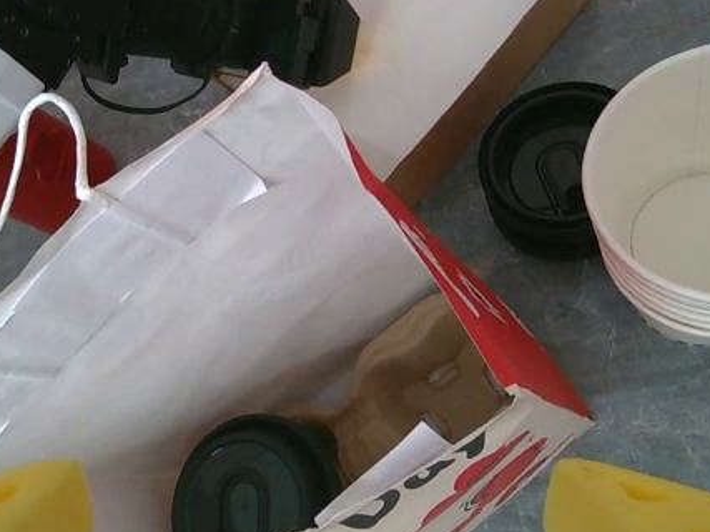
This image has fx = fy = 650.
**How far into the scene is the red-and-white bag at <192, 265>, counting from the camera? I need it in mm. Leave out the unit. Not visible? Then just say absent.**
242

